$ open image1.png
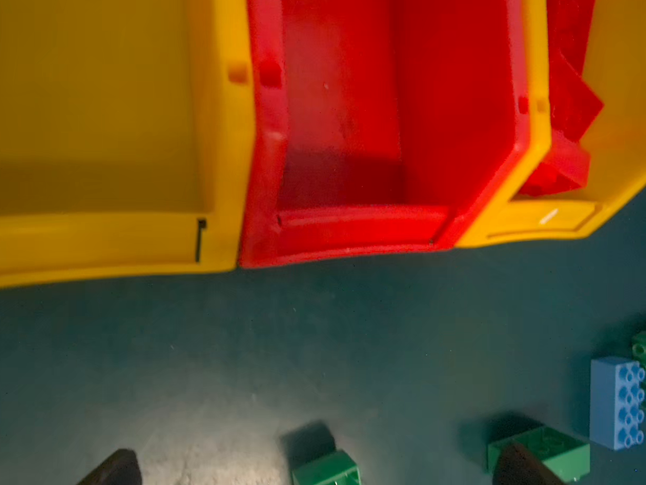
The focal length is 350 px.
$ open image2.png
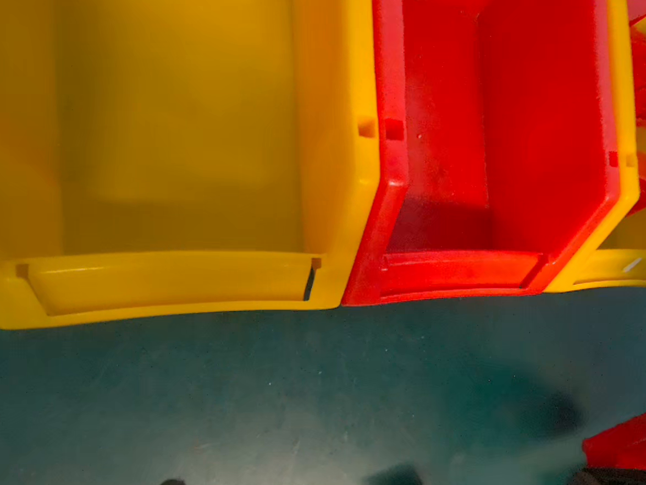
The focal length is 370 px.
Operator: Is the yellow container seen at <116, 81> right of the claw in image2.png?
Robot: Nope
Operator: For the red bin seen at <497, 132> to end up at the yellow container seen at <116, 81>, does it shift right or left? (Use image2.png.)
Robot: left
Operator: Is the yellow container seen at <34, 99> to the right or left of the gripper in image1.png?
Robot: left
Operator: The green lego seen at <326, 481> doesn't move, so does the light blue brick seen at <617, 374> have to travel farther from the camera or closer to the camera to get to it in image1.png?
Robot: closer
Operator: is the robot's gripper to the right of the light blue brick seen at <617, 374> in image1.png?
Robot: Nope
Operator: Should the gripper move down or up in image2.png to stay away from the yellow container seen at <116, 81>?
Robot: down
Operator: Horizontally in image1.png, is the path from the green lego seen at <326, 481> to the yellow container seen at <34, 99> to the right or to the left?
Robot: left
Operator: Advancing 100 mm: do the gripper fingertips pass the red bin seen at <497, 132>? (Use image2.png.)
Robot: Nope
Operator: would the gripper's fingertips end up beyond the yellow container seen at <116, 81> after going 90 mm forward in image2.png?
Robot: Nope
